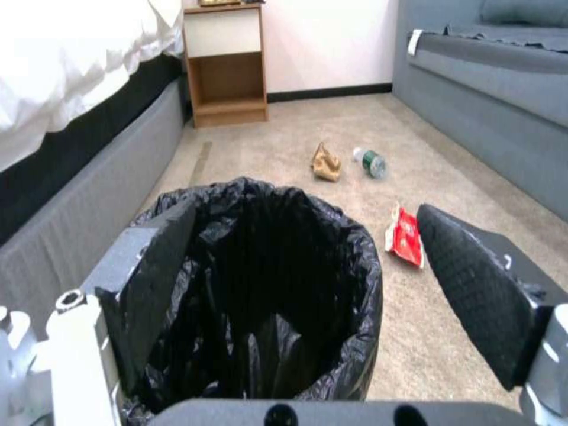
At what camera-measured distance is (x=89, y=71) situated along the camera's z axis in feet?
2.07

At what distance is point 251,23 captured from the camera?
53.88 inches

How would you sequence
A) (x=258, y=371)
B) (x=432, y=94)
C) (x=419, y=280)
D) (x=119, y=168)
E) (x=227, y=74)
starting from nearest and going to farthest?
(x=258, y=371) < (x=419, y=280) < (x=119, y=168) < (x=432, y=94) < (x=227, y=74)

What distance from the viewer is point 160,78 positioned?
125.2 centimetres

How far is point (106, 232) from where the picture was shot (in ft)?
2.48

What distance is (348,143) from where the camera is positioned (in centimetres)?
125.7

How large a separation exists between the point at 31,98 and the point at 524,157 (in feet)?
3.94

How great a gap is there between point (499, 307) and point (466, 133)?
1.23m

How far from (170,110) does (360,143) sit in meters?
0.83

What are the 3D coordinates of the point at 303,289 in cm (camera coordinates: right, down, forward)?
(2.6, 7.7, 38.1)

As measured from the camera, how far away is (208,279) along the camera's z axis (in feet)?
1.21

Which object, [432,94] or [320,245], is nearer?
[320,245]

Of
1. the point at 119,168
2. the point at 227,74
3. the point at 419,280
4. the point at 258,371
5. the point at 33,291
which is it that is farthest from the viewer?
the point at 227,74

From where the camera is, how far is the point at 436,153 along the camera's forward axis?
1131 mm

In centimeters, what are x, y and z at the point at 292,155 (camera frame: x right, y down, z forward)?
(3.6, -17.4, 119.4)

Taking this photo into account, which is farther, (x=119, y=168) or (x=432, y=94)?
(x=432, y=94)

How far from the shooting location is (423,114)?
1435 mm

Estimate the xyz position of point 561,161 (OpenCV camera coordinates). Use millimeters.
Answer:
(727, -98, 749)

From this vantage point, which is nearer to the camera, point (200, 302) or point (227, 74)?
point (200, 302)

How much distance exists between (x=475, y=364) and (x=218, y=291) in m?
0.44

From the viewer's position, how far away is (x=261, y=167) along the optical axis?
1.12 meters

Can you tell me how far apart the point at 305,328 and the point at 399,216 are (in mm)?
418

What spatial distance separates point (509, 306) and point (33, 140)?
0.66m
